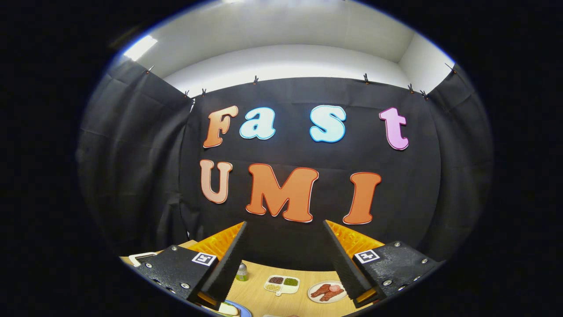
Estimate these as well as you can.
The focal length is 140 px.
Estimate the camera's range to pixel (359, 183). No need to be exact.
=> About 626 millimeters
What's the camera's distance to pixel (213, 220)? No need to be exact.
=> About 858 millimeters
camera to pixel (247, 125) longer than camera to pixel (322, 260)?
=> Yep
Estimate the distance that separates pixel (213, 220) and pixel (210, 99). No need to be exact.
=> About 1136 millimeters
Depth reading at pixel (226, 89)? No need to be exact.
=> About 1005 millimeters
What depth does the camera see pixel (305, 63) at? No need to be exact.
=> About 907 millimeters
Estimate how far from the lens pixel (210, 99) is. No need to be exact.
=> About 1033 millimeters
